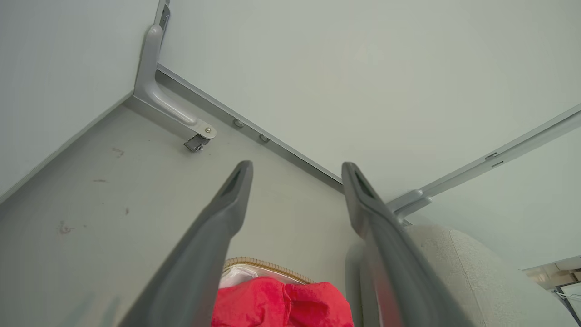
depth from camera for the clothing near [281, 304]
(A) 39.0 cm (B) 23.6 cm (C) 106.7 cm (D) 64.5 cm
A
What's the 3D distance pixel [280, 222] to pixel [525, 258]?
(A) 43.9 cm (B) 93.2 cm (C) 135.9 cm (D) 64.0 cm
C
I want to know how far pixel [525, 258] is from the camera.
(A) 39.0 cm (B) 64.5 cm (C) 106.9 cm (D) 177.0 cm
C
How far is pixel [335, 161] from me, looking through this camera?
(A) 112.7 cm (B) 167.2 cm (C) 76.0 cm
C
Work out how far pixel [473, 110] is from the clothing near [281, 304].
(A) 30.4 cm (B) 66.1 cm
B
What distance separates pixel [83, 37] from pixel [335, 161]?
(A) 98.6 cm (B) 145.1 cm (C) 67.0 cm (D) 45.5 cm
C
